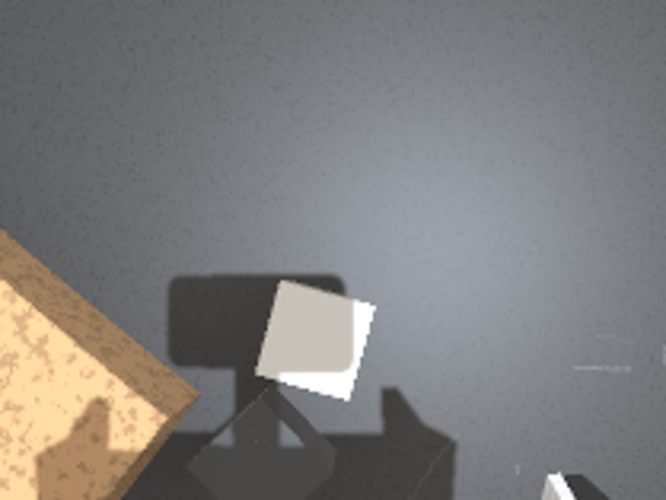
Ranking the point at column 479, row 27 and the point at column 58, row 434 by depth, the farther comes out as the point at column 479, row 27.
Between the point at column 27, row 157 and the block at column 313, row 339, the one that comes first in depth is the block at column 313, row 339.
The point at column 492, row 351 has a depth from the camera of 11.3 inches.
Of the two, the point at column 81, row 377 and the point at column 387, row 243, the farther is the point at column 387, row 243.
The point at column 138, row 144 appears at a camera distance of 11.6 inches.
